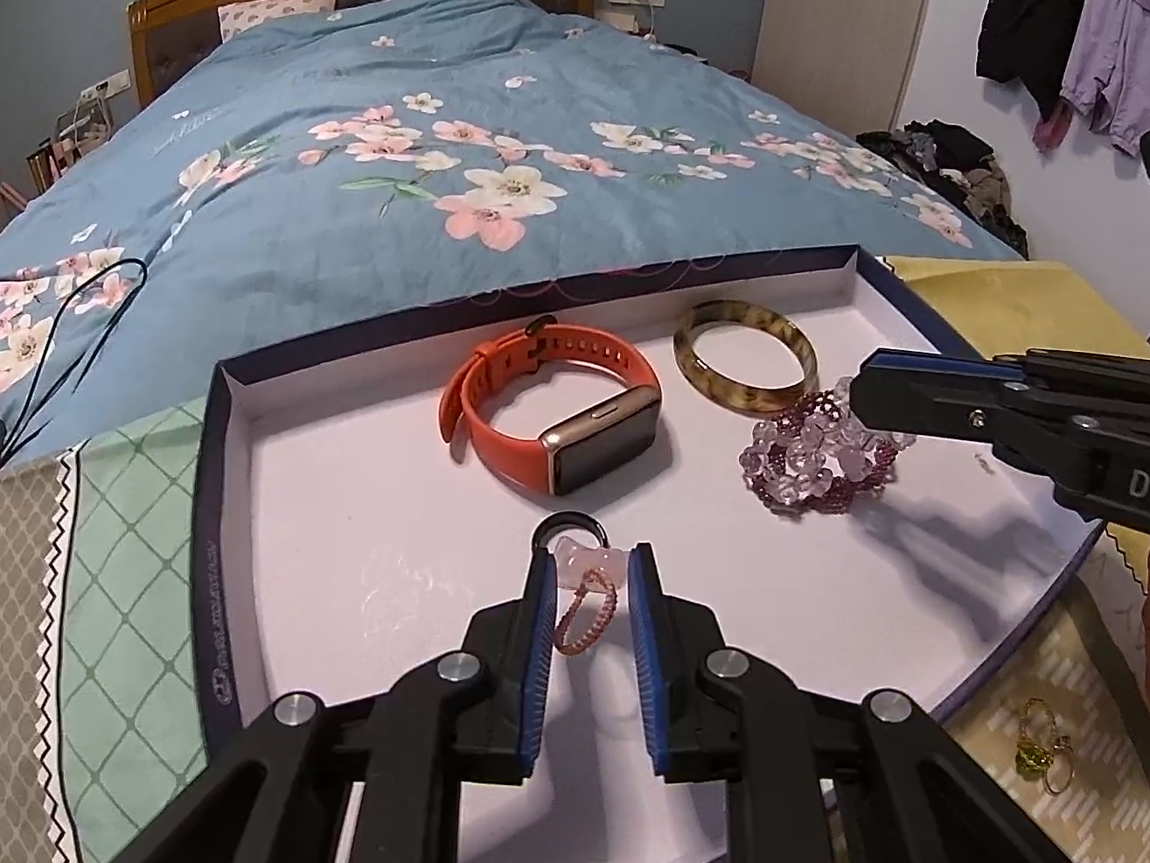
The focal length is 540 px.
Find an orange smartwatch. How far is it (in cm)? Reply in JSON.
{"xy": [600, 439], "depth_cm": 16.2}
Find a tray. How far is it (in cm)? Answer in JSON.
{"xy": [352, 542], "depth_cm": 15.3}
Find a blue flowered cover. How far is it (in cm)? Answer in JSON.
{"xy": [435, 143], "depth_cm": 51.9}
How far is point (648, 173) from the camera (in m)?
0.558
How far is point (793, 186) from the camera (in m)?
0.591
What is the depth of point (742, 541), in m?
0.164
